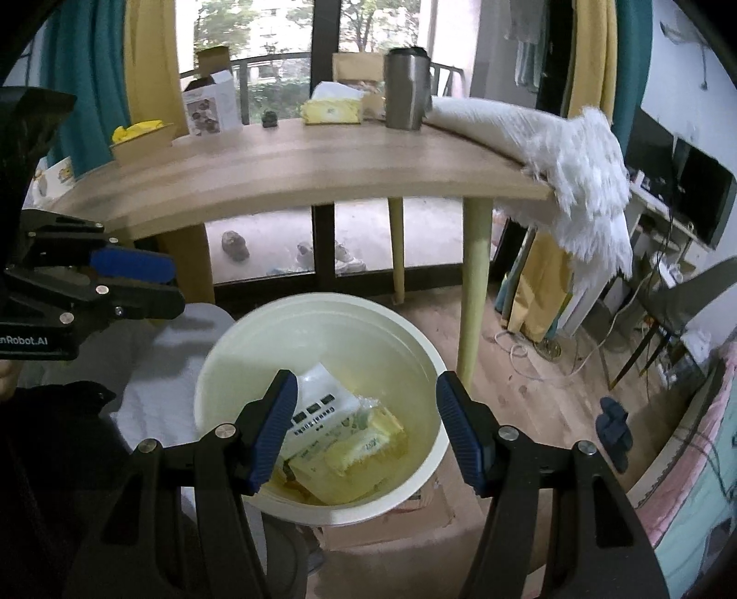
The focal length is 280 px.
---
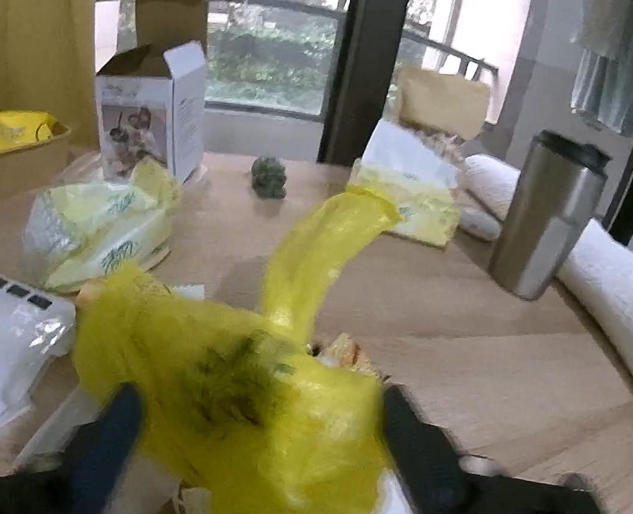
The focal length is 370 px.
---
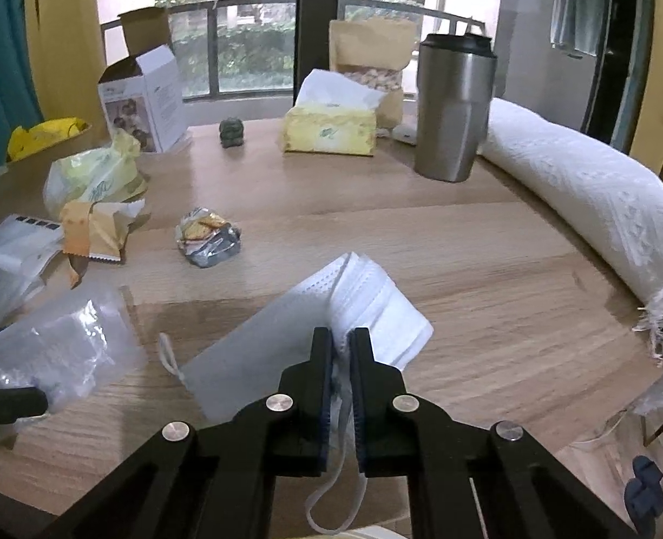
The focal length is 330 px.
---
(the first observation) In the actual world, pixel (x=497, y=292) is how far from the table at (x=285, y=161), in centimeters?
119.4 cm.
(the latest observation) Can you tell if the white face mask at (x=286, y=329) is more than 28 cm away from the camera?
No.
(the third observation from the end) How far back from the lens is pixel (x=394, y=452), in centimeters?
26.3 cm.
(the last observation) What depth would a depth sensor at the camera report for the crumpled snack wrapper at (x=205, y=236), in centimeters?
21.6 cm.
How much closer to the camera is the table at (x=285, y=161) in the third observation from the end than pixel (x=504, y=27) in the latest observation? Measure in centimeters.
120.9 cm.
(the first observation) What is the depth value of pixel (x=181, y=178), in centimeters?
24.4 cm.
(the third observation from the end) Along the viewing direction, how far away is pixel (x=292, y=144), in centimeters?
33.3 cm.
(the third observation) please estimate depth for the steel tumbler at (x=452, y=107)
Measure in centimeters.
29.8 cm.
